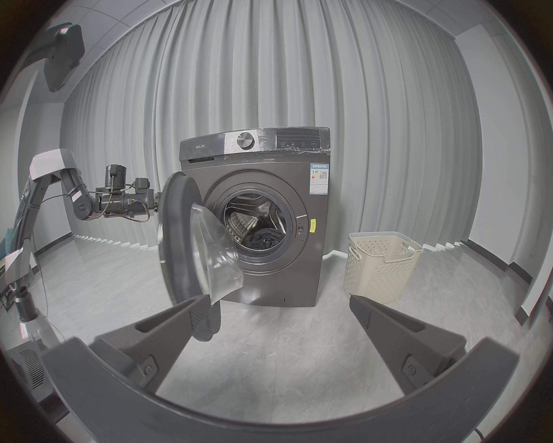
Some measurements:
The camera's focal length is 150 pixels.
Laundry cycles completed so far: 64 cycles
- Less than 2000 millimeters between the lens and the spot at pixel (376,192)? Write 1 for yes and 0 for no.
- 1
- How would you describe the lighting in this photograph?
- The scene is evenly and adequately lit, without strong shadows.
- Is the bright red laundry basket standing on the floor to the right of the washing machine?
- The basket to the right of the washing machine is cream-coloured, not bright red.
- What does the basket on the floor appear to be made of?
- It appears to be plastic.
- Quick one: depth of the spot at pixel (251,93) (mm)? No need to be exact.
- Depth: 840 millimeters.
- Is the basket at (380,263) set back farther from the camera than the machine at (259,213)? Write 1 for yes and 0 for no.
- 0
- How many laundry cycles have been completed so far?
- A total of 64 cycles have been completed so far.
